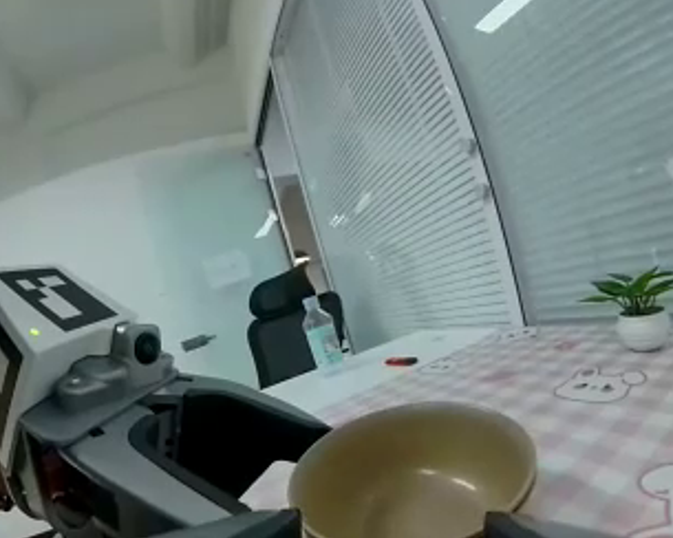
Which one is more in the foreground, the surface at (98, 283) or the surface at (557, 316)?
The surface at (557, 316) is nearer the lens.

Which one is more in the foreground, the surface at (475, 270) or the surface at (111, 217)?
The surface at (475, 270) is nearer the lens.

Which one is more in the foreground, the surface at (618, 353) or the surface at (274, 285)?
The surface at (618, 353) is nearer the lens.

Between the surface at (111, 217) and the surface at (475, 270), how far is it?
Approximately 2.52 m.

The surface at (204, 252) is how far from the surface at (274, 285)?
~1.25 m

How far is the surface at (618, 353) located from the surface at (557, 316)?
Around 0.25 m, point to point.

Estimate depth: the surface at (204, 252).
About 2.41 m from the camera.

